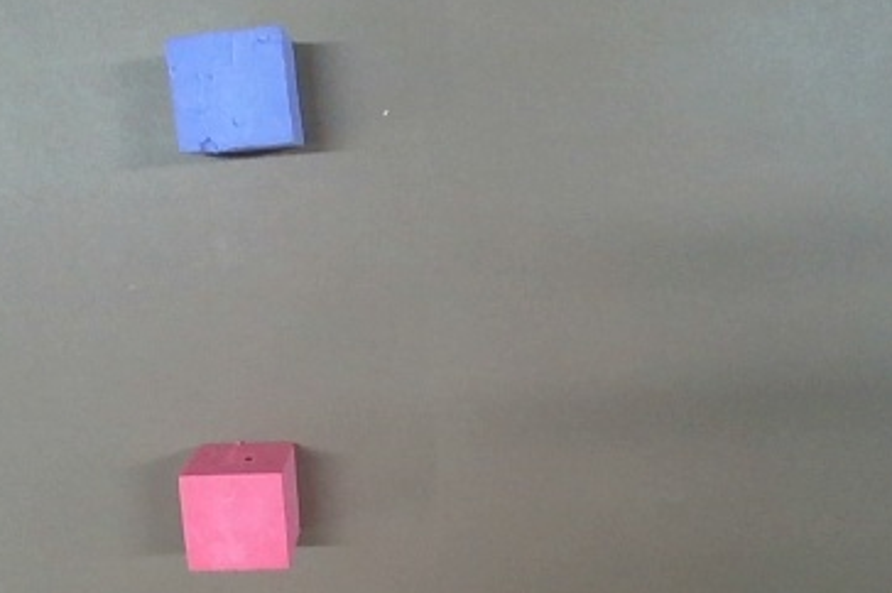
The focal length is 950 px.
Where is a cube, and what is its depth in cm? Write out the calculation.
Location: (236, 79)
Edges: (171, 99), (295, 84)
Span in the image = √((295 − 171)² + (99 − 84)²) = 125 px
Real span ≈ 6.5 cm
Depth = focal length × real span / span in the image = 950 × 6.5 / 125 = 49.4 cm
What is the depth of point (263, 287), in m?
0.573
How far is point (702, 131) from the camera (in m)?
0.548
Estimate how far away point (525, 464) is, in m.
0.595
